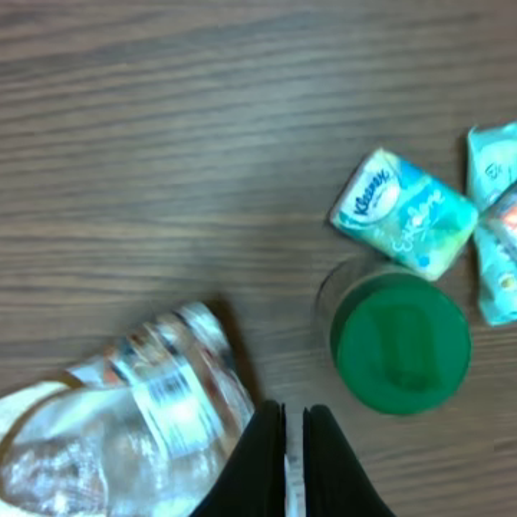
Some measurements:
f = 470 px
How wide do my fingers need to spread to hold the green lid?
Something like 6.9 cm.
Range to the green lid?
It's 21.9 cm away.
